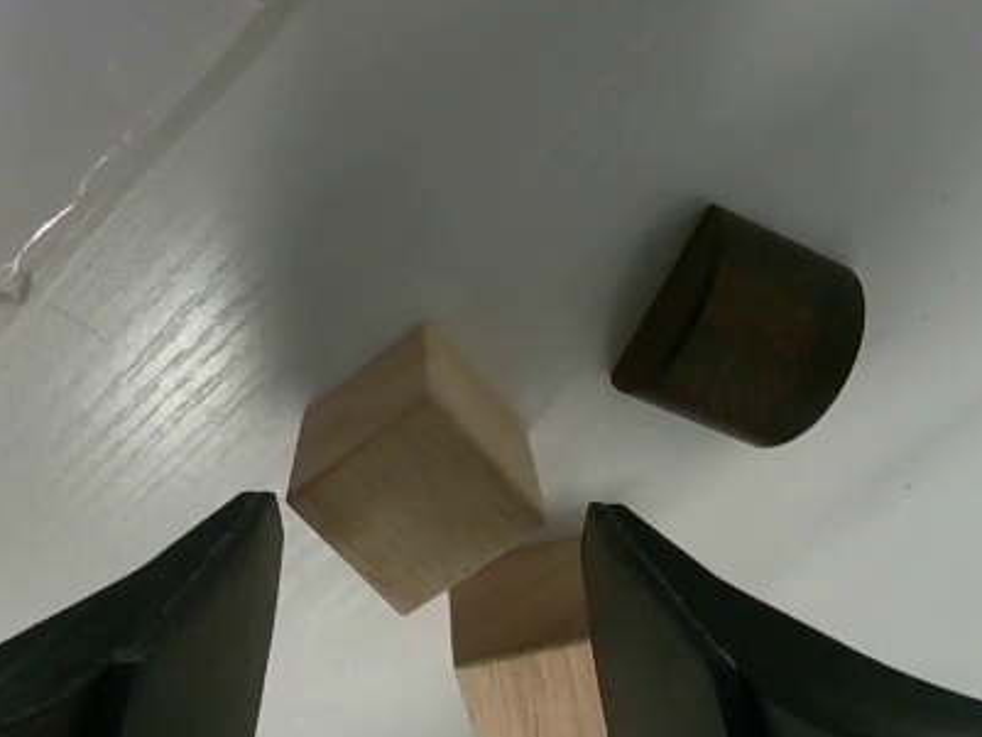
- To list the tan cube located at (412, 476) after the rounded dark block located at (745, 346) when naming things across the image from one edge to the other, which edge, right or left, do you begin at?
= right
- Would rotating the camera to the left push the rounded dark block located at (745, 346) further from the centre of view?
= yes
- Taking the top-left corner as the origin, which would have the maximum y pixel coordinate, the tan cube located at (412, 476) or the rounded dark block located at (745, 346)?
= the tan cube
